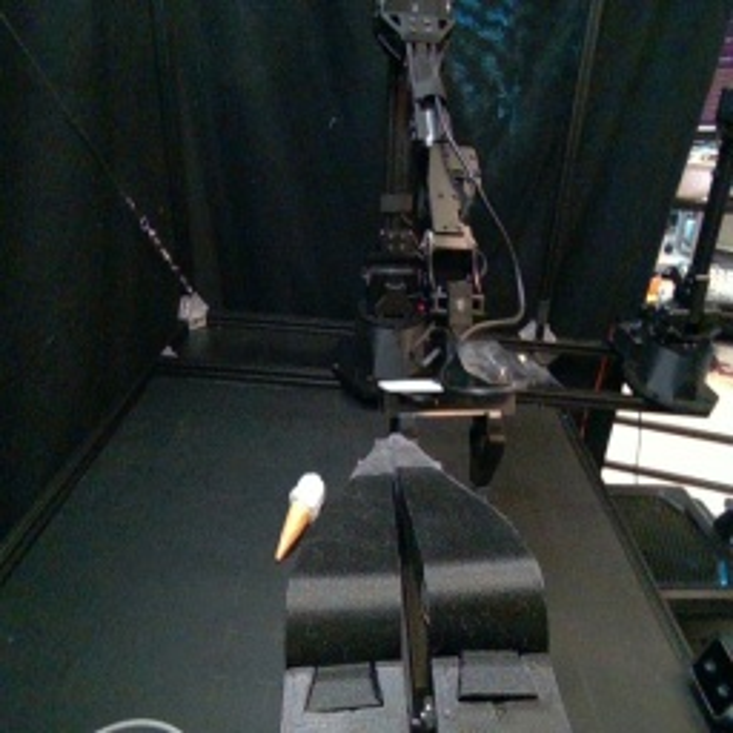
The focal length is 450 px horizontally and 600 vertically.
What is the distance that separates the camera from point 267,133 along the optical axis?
0.987 metres

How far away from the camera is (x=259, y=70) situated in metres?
0.953

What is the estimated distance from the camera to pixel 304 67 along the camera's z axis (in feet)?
3.086

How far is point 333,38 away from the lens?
0.920 m

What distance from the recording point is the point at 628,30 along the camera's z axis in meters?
0.880

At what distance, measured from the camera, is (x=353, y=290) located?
1.086m

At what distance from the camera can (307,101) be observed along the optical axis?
0.962 m
